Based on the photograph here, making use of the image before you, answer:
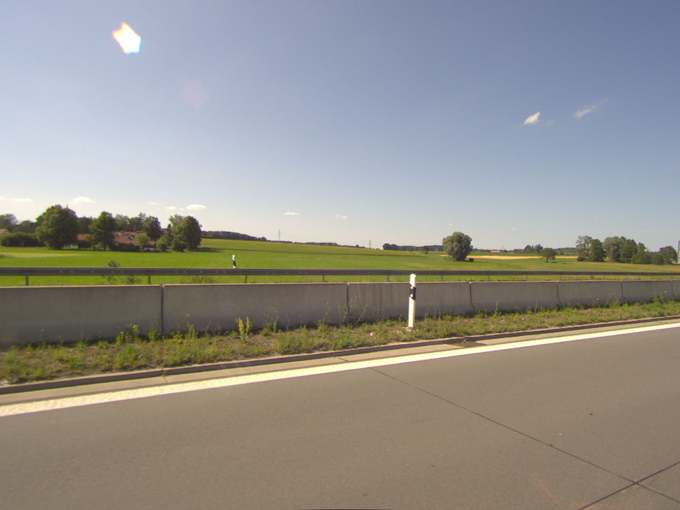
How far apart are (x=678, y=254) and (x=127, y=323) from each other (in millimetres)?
62341

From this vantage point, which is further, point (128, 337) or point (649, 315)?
point (649, 315)

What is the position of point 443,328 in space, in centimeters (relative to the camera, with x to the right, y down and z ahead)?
(204, 139, 818)

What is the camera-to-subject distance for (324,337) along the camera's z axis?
7.08 metres

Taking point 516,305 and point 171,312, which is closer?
point 171,312

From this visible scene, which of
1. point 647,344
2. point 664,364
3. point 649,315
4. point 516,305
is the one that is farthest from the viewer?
point 649,315

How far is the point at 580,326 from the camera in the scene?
977cm

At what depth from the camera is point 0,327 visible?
5.77 meters

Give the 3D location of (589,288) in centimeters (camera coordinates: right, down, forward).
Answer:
(777, 101, 1289)

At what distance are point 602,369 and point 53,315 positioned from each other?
7837mm

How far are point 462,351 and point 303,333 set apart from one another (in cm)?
263

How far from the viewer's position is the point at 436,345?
287 inches

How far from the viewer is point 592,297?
12.8 m

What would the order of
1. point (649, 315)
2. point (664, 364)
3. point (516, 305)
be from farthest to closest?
point (649, 315) → point (516, 305) → point (664, 364)

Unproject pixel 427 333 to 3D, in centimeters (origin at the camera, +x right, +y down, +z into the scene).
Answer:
(167, 143, 790)

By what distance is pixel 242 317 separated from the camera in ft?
24.2

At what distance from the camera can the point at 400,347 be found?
281 inches

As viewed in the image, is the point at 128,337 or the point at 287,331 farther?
the point at 287,331

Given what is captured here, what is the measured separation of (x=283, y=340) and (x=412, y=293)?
2931 millimetres

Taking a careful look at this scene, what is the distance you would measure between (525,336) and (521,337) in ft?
0.63

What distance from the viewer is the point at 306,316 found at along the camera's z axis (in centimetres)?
799

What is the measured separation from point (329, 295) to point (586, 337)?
5.15 meters

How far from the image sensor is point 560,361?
20.0 feet
